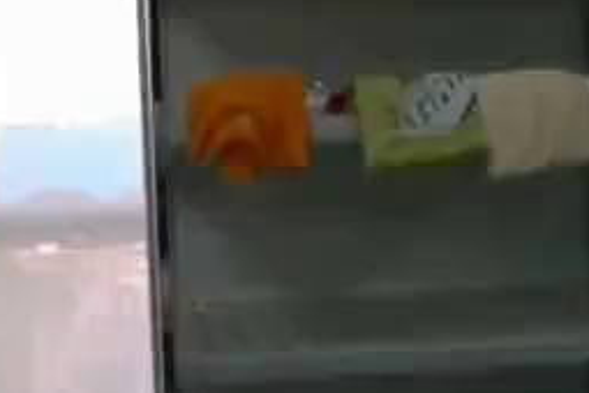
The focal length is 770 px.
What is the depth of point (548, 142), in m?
1.168
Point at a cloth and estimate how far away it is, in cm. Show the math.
Pixel: (539, 102)
Opposite edges: (534, 71), (545, 167)
Apparent size = sqrt((545 - 534)**2 + (167 - 71)**2) = 97 px
Real size ~ 15.0 cm
Depth = focal length * real size / apparent size = 770 * 15.0 / 97 = 119.1 cm
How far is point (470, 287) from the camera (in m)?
1.576
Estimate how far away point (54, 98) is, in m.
1.694
